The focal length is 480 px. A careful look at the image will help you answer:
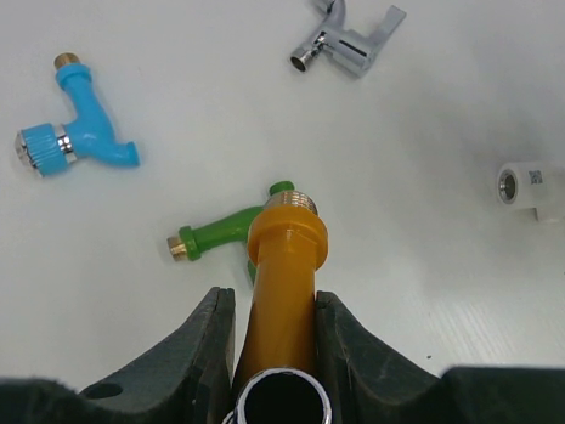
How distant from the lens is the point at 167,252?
0.369m

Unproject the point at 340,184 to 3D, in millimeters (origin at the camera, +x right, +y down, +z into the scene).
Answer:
(48, -22, 391)

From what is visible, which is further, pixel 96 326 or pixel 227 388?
pixel 96 326

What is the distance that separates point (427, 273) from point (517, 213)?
0.094 metres

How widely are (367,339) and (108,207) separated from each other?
1.050 ft

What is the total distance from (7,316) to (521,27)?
497 mm

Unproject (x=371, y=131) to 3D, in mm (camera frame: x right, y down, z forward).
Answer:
(74, -67, 405)

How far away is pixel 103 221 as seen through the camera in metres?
0.374

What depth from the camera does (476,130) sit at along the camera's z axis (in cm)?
40.9

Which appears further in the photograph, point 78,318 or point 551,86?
point 551,86

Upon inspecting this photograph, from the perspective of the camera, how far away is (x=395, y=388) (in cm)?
7.3

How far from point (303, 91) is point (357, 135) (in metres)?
0.060

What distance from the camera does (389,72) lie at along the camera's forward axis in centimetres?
42.1

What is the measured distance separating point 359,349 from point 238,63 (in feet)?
1.188

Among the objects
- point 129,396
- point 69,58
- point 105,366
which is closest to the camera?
point 129,396

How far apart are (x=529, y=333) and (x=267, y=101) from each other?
0.923 ft

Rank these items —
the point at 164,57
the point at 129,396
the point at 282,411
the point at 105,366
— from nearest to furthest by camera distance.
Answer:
the point at 129,396 → the point at 282,411 → the point at 105,366 → the point at 164,57

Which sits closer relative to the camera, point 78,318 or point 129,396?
point 129,396

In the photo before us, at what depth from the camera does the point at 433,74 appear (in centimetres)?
42.2

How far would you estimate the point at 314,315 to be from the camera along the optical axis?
12.9 cm

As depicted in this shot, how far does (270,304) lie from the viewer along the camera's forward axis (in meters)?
0.127

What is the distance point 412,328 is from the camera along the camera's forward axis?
1.186ft

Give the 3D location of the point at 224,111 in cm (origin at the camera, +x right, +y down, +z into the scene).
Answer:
(-4.9, -8.4, 40.4)
